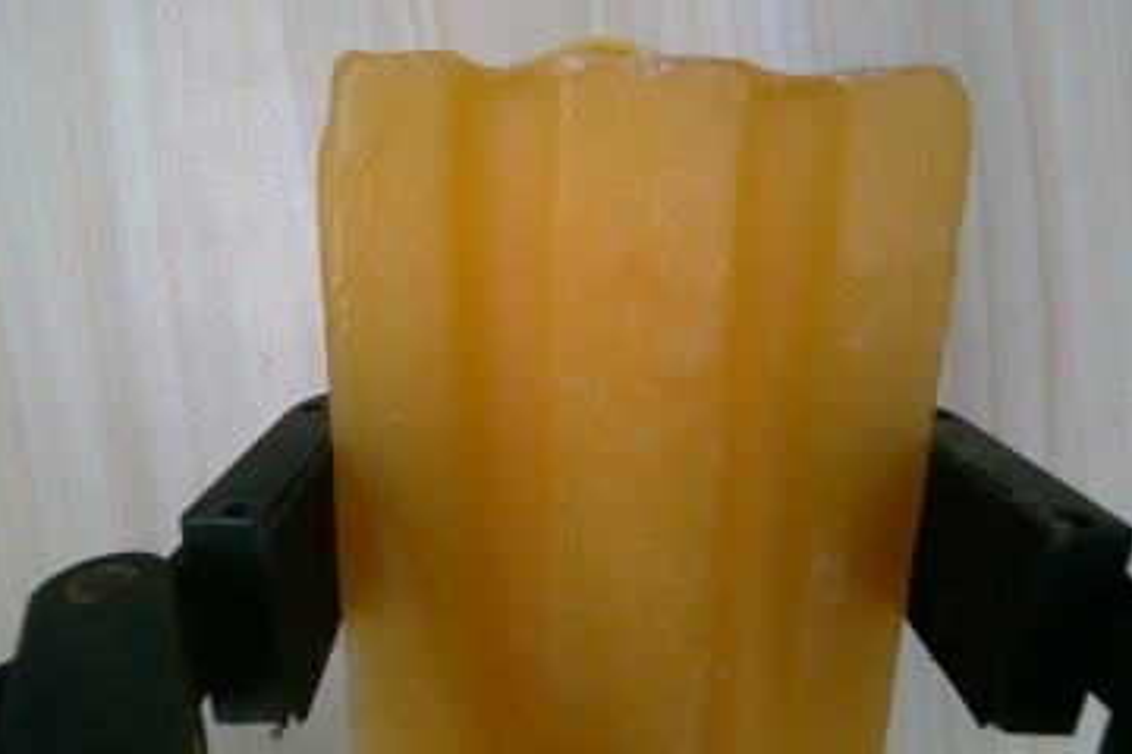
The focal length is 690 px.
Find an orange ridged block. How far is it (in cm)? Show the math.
Location: (643, 234)
Edge pixels: (334, 398), (932, 398)
Apparent span = 932 - 334 = 598 px
True span ≈ 6.5 cm
Distance from the camera = focal length × true span / apparent span = 690 × 6.5 / 598 = 7.5 cm
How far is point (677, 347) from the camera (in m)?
0.071
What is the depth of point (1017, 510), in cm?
6.7
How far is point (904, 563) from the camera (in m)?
0.077
